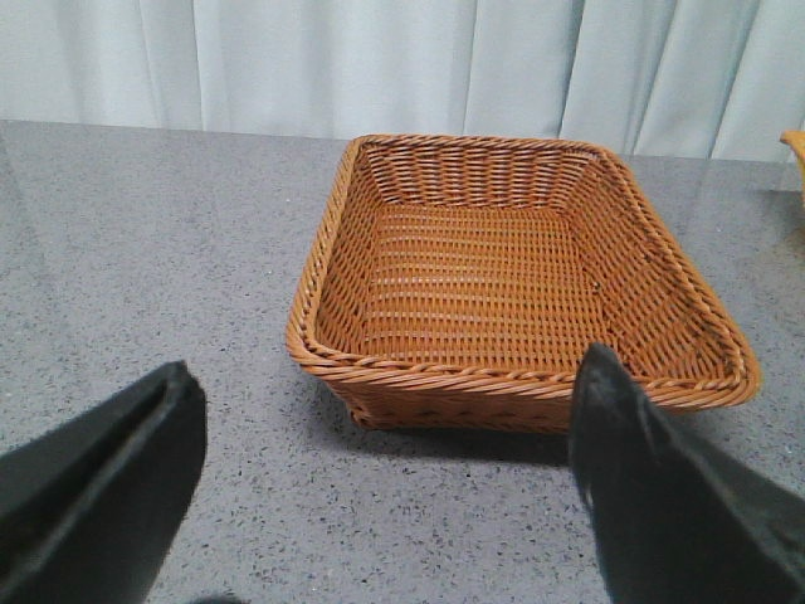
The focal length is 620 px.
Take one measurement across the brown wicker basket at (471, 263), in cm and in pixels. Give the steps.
Actual size ≈ 24.4 cm
Edges: (300, 280), (708, 287)
Size in the image = √((708 - 300)² + (287 - 280)²) = 408 px
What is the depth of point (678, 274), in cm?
38.8
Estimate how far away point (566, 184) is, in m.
0.576
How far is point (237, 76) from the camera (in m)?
0.718
